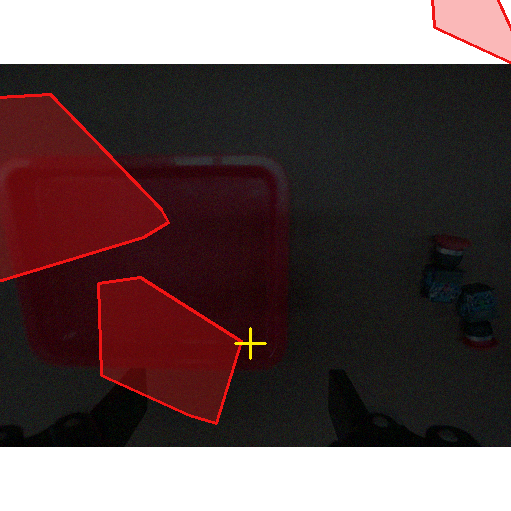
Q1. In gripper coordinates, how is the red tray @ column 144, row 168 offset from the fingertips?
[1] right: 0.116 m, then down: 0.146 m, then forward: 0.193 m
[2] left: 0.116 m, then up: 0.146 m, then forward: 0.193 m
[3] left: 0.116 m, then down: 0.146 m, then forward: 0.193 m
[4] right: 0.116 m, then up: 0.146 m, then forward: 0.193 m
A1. 2

